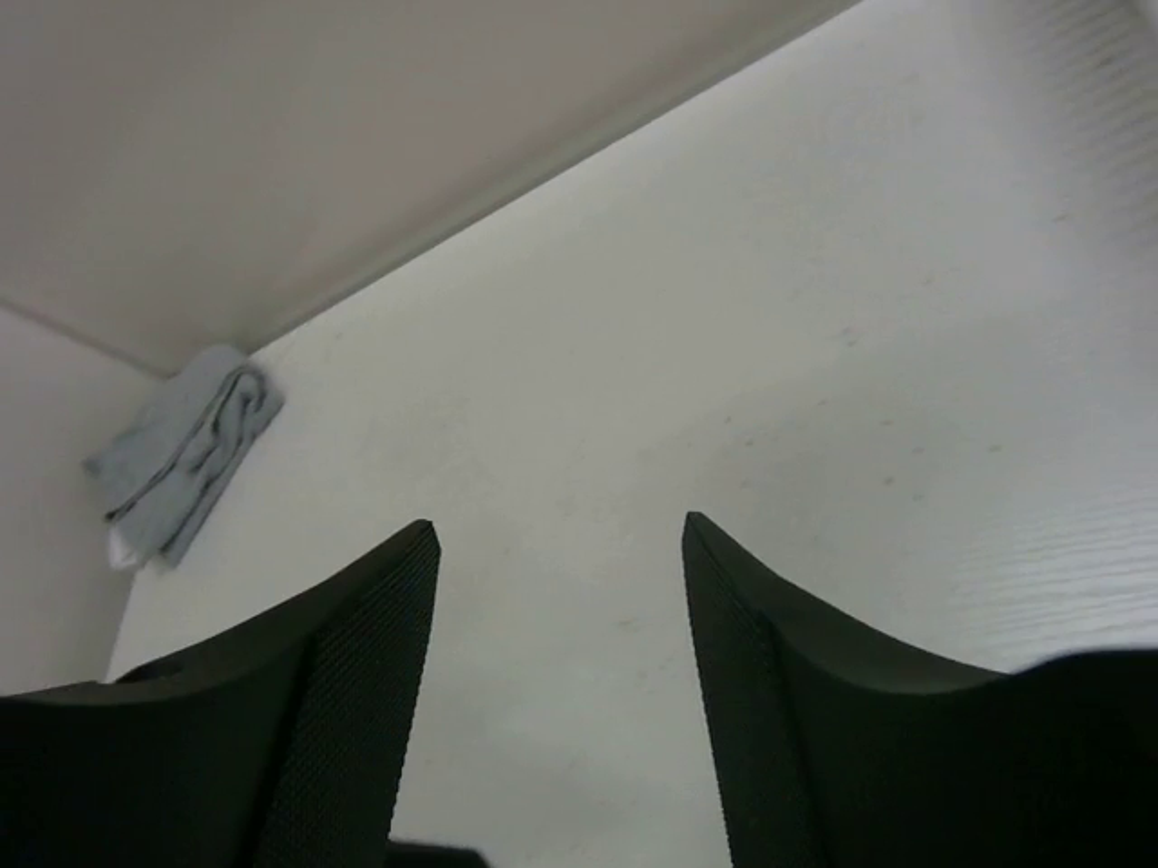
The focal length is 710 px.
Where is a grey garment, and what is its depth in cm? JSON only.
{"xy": [183, 452], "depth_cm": 72.5}
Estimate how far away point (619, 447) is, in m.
0.433
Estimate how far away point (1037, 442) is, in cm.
30.0
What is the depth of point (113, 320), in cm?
80.7
